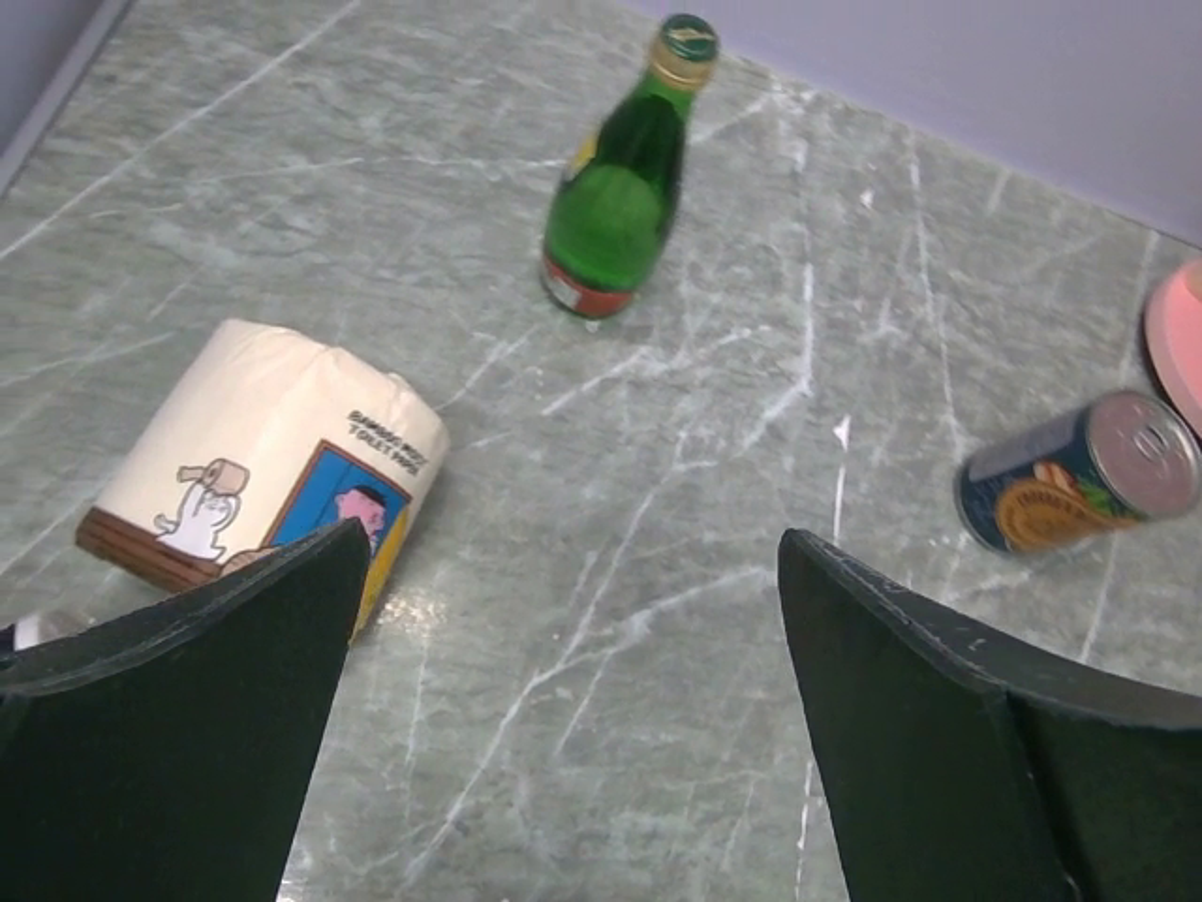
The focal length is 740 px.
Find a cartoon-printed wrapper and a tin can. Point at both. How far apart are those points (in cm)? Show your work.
Cartoon-printed wrapper: pixel (261, 470), depth ≈ 27.5 cm
Tin can: pixel (1078, 470), depth ≈ 39.3 cm
Offset in the image plane ≈ 38.6 cm
Depth offset = 39.3 − 27.5 = 11.8 cm
Total distance = √(offset in the image plane² + depth offset²) = √(38.6² + 11.8²) = 40.4 cm
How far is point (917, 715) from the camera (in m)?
0.084
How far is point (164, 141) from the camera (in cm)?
42.2
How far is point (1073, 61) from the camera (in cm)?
51.9
